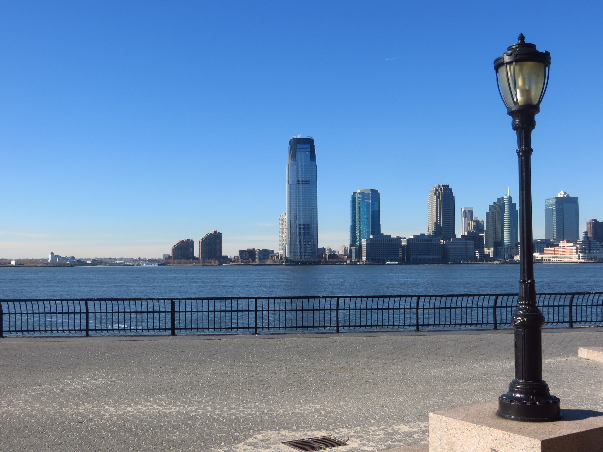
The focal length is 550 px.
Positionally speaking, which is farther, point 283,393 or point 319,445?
point 283,393

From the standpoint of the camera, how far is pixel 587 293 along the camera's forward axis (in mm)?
18484

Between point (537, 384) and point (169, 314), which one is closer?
point (537, 384)

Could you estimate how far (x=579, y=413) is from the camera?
554cm

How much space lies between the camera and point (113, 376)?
10.6 metres

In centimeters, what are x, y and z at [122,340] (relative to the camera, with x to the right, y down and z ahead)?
(-504, 324, 1548)

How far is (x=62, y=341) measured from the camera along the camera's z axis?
15.5 meters

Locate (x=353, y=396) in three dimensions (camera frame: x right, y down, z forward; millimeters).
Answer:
(863, 2801, 9023)

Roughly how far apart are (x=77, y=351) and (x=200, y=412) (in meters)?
7.14

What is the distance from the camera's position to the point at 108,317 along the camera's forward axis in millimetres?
39531

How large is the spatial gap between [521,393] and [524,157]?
7.90ft

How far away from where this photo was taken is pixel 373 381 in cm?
1013

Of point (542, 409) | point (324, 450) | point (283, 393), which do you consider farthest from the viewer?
point (283, 393)

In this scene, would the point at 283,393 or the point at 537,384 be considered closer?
the point at 537,384

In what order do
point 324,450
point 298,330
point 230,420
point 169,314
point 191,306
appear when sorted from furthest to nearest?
point 169,314, point 298,330, point 191,306, point 230,420, point 324,450

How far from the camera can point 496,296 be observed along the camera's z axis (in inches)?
718

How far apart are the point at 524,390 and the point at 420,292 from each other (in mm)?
74771

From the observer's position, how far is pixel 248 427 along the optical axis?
7.29 meters

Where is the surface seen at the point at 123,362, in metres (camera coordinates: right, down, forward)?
(-3.92, 3.02, 12.08)

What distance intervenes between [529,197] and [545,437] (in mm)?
2339

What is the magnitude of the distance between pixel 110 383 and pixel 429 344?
8303mm

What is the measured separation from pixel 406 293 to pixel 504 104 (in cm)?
6949

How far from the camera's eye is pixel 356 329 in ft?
82.0
